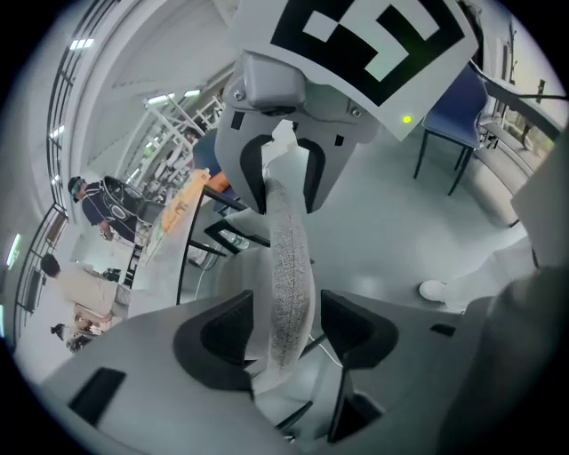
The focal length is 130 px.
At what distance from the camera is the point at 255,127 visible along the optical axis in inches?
4.11

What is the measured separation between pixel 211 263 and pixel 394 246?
1.669 meters

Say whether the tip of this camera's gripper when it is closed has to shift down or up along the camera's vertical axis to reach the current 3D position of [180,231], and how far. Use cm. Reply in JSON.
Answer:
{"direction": "up", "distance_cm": 3.7}

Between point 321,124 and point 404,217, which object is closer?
point 321,124

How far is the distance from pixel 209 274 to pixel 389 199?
1.807 meters

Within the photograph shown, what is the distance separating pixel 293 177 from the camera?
4.577ft

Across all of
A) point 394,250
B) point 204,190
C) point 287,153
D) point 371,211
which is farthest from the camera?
point 287,153

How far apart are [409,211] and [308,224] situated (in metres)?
0.741

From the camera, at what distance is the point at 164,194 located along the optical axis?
195.7cm

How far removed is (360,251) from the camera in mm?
767

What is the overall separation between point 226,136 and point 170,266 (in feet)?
1.133

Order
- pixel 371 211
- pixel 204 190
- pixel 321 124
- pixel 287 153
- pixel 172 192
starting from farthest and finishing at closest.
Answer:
pixel 172 192 → pixel 287 153 → pixel 371 211 → pixel 204 190 → pixel 321 124

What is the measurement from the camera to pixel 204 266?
1.386 meters

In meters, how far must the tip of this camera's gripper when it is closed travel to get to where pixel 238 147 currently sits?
0.136

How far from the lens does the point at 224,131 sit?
0.104 m

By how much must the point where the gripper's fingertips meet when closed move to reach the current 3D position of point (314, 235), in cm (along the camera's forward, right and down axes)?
(87.1, 19.9, 1.6)

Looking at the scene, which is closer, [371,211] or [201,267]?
[371,211]

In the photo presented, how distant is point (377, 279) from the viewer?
64.9 cm

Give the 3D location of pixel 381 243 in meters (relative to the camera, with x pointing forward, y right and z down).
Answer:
(0.726, 0.592, 0.108)

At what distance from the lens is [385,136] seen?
1.082m

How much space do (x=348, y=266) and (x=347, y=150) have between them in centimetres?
79.6

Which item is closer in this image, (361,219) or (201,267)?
(361,219)

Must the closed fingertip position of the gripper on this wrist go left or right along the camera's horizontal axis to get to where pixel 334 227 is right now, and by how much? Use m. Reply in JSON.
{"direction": "right", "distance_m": 0.337}

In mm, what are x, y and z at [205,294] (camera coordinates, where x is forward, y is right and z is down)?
(1182, -839, 719)

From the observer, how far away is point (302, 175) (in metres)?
1.355

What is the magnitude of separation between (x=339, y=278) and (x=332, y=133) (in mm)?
818

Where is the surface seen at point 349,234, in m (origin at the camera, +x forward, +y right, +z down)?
(0.852, 0.427, 0.057)
